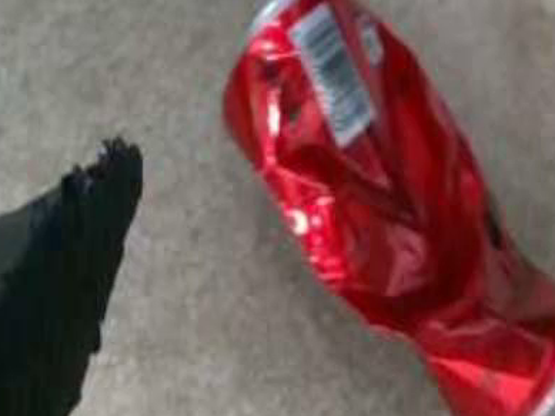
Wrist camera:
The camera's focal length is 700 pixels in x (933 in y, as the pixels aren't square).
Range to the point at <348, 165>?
About 21.7 centimetres.
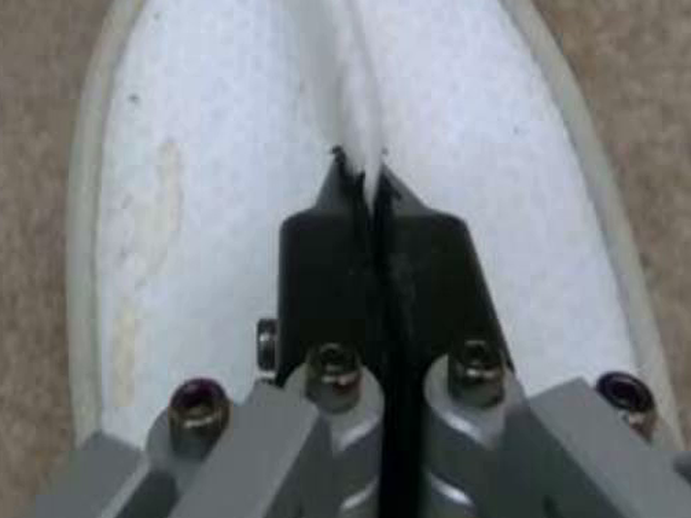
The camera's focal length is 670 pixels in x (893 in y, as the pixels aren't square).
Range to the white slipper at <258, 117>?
About 14.9 centimetres.
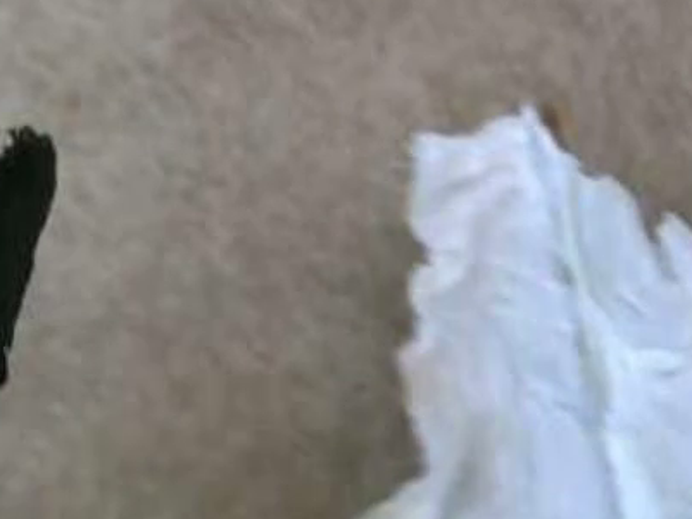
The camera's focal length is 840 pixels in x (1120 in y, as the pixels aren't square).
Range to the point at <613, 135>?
About 22.6 centimetres.
